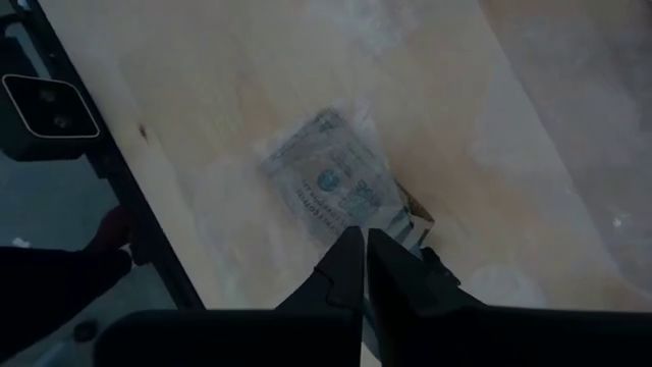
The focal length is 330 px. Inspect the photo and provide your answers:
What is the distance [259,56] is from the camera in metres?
0.208

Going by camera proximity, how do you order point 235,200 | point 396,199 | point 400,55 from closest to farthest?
point 396,199 < point 400,55 < point 235,200

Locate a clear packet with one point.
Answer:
(331, 189)

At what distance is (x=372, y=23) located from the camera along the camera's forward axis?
0.631 feet

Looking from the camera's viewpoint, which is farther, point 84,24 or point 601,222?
point 84,24

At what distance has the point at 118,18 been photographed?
0.224 meters

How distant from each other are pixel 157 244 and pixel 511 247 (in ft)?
0.774

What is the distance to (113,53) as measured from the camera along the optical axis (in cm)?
22.8

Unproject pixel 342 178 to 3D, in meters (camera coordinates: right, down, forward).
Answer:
(0.008, -0.004, 0.181)

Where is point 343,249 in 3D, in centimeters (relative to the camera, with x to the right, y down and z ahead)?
(0.4, 1.6, 8.5)

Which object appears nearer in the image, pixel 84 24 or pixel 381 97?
pixel 381 97

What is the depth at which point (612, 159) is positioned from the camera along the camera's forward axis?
17.7 centimetres

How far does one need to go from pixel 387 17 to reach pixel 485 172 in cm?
10.6

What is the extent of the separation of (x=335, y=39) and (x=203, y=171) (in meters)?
0.122

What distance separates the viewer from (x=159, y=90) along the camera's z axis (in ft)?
0.736

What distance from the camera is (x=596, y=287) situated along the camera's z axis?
0.611 ft

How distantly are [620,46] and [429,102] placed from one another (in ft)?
0.323

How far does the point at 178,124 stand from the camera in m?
0.225
